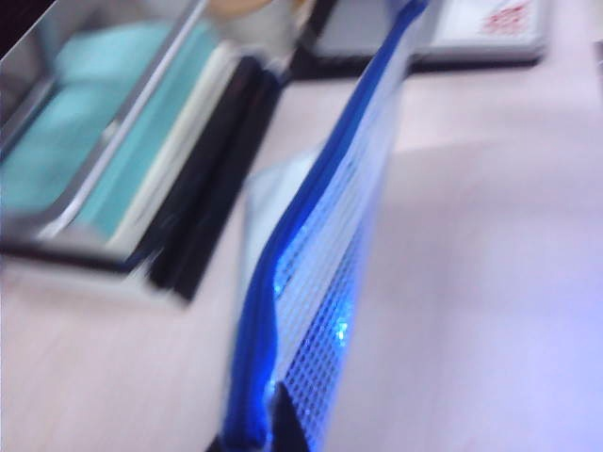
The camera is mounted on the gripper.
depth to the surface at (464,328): 28.8 centimeters
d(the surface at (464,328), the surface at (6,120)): 44.7 centimeters
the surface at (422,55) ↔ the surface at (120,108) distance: 29.6 centimeters
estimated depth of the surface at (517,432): 24.7 centimeters
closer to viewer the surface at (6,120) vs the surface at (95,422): the surface at (95,422)
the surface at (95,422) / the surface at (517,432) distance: 29.2 centimeters
